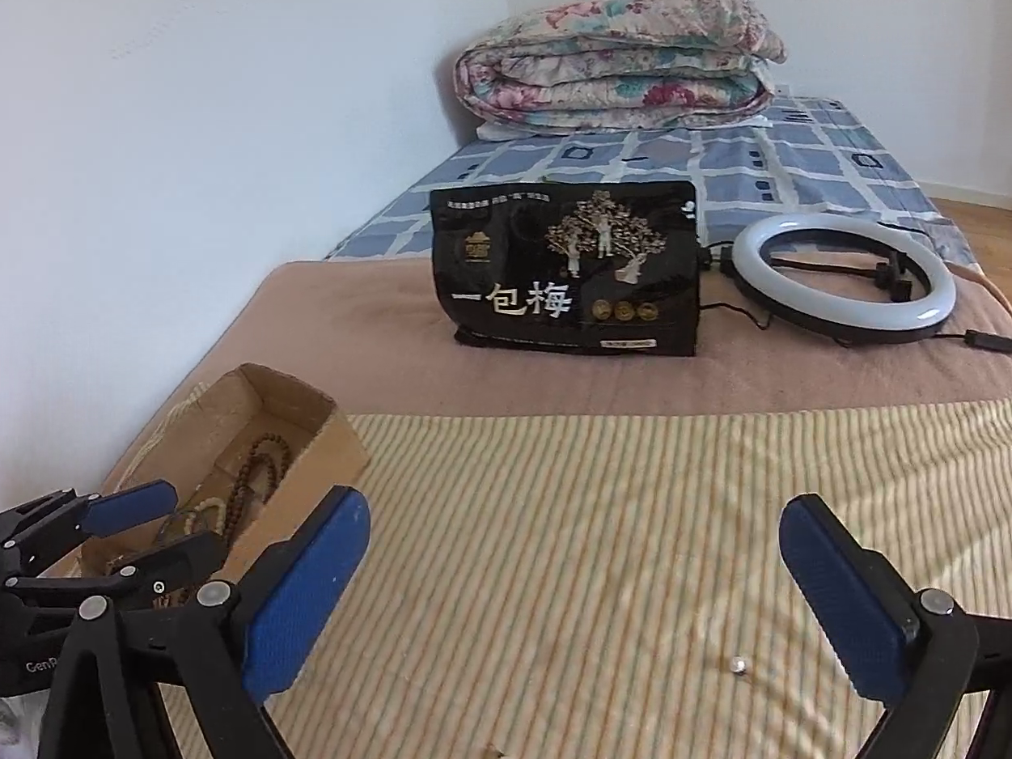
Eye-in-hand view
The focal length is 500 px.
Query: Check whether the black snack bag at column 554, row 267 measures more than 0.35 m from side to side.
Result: no
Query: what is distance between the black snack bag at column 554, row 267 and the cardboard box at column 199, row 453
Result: ~0.378 m
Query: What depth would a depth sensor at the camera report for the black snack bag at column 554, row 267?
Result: ~0.419 m
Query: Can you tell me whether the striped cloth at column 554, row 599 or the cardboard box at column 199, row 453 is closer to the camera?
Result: the striped cloth
